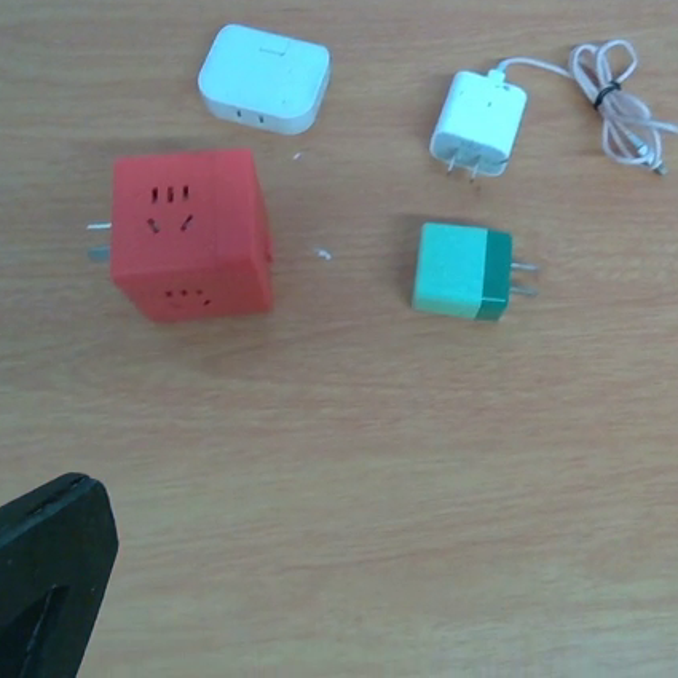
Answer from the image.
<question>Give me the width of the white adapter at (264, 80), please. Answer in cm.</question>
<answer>6.8 centimetres</answer>
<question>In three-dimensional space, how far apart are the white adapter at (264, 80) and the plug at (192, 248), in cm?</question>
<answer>12.8 centimetres</answer>
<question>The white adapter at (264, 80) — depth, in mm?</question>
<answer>338 millimetres</answer>
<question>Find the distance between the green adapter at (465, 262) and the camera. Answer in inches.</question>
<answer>11.7 inches</answer>
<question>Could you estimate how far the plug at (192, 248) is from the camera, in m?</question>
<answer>0.254 metres</answer>
